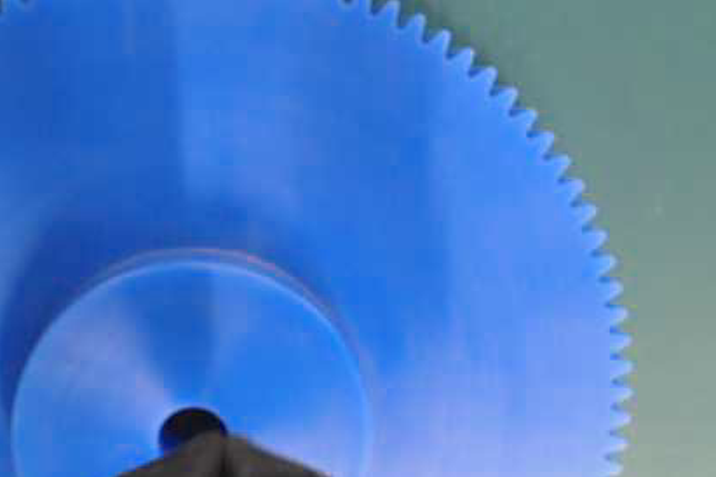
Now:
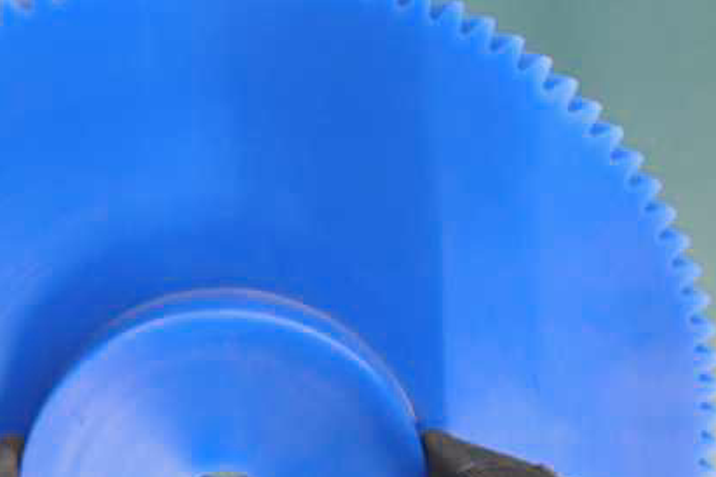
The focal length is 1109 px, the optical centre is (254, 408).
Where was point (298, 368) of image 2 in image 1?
moved
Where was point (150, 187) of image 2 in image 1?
out of view
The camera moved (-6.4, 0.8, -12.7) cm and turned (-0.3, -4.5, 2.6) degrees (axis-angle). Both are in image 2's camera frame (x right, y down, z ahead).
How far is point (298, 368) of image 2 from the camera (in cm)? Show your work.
Same point in image 1: it moved, so can't triangulate
Estimated depth ≈ 17.0 cm
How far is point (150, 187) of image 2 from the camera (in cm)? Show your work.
Same point in image 1: out of view, so can't triangulate
Estimated depth ≈ 17.6 cm
